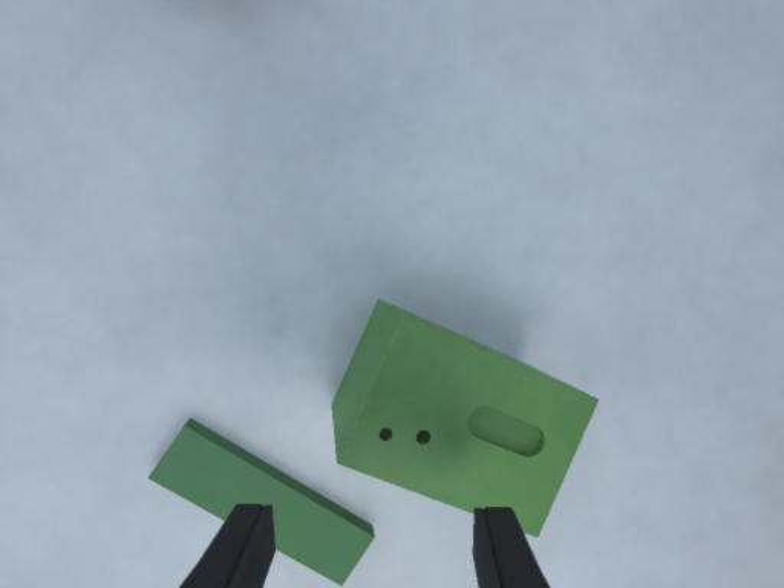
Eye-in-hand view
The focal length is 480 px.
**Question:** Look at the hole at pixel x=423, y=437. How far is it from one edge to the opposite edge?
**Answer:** 0.6 centimetres

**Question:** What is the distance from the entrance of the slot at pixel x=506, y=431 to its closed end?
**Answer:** 0.4 centimetres

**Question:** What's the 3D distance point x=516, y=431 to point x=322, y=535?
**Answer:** 11.8 centimetres

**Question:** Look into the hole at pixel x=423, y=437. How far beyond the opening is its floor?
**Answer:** 0.7 centimetres

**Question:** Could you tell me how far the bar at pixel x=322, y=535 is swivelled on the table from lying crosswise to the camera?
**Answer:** 35 degrees

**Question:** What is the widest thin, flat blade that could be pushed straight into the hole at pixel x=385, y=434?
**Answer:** 0.5 centimetres

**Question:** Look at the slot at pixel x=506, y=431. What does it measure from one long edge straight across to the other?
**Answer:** 1.3 centimetres

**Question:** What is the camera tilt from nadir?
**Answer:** 10 degrees

